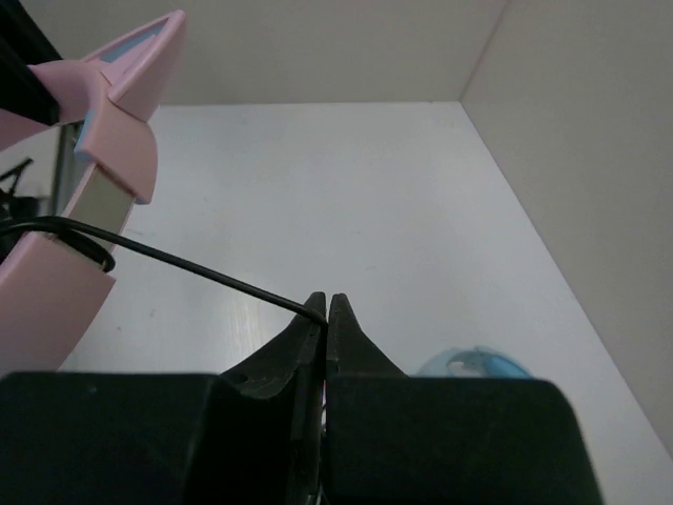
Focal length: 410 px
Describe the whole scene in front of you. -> My dark gripper jaws are at the bottom of the view, over a white surface bordered by pale walls. A pink object with light-blue patches is on the left, and a thin black cable runs from there to my jaws. Part of a translucent light-blue item shows just behind the right jaw.
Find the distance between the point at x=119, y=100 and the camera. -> 16.6cm
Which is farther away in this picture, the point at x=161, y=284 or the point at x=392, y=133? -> the point at x=392, y=133
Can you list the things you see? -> Black gripper jaws, a black cable, a pink object, a light-blue item, a white surface and pale walls
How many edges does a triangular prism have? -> Nine
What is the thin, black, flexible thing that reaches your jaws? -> A cable or cord
